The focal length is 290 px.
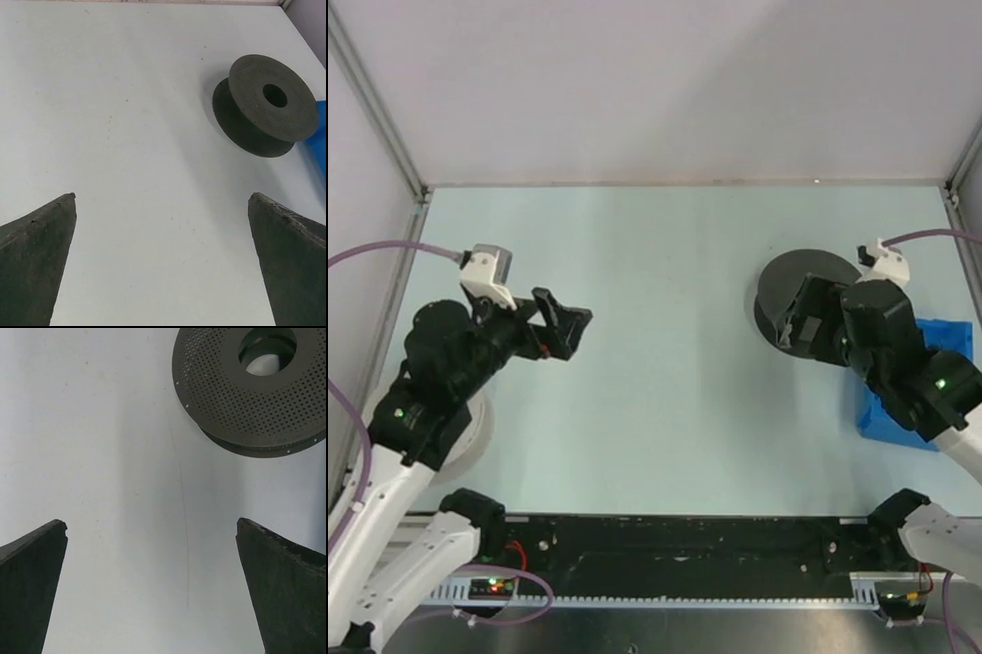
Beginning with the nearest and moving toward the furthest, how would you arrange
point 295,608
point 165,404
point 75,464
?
point 295,608, point 165,404, point 75,464

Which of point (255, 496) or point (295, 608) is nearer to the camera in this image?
point (295, 608)

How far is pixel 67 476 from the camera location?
0.446m

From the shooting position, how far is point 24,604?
0.098m

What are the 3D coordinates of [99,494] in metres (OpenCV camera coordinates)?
(-0.093, 0.005, 0.423)

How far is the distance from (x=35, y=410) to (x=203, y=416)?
312mm

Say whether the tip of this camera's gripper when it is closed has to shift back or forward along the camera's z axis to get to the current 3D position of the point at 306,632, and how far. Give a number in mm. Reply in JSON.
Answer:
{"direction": "back", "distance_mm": 65}

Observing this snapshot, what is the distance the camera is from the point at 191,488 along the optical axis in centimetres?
37.8

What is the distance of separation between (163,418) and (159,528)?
150mm

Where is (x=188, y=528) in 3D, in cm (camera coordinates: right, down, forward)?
(3.2, 4.8, 37.5)

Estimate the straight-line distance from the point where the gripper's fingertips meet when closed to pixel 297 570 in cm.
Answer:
7.6

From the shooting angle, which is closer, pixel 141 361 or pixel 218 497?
pixel 218 497

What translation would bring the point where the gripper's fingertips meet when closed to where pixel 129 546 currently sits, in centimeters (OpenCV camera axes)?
(-3.9, 5.8, 25.1)

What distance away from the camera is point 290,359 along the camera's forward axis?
33.7 cm

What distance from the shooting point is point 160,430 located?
15.73 inches

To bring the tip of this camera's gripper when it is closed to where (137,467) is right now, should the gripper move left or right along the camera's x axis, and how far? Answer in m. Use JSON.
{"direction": "left", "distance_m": 0.029}

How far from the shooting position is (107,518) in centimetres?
41.6

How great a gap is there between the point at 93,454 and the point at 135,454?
0.069m

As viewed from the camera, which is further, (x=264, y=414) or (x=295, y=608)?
(x=264, y=414)

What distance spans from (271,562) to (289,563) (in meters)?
0.014

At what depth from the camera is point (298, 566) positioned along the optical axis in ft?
0.292

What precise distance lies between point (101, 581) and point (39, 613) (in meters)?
0.311

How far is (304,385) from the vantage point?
0.279 m

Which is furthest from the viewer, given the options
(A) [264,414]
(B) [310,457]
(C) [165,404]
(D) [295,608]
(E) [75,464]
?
(E) [75,464]

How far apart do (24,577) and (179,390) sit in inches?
10.75

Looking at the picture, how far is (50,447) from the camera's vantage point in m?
0.463

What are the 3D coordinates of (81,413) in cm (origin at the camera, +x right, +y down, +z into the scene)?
(-12.6, -12.0, 44.7)
